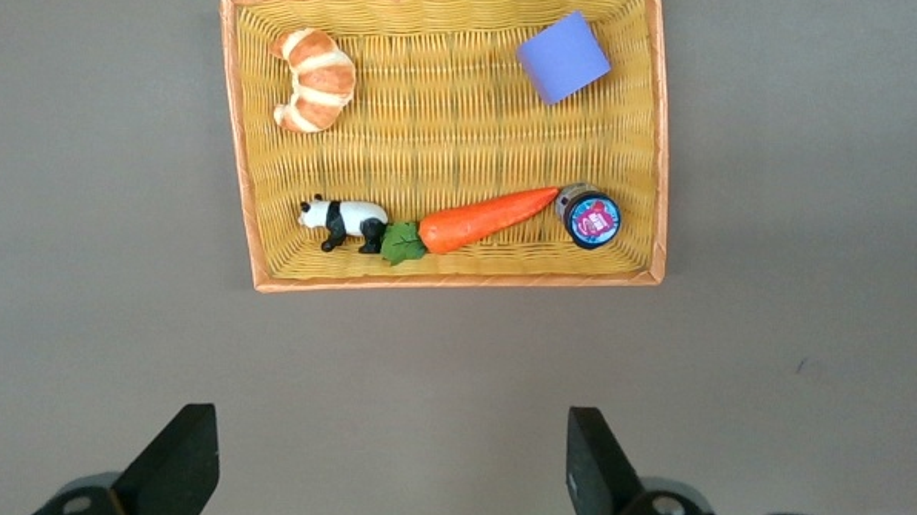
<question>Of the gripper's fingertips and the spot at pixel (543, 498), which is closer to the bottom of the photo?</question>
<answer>The spot at pixel (543, 498).</answer>
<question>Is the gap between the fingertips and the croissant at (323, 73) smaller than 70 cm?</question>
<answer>Yes.</answer>
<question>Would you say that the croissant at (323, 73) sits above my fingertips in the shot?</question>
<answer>Yes.</answer>
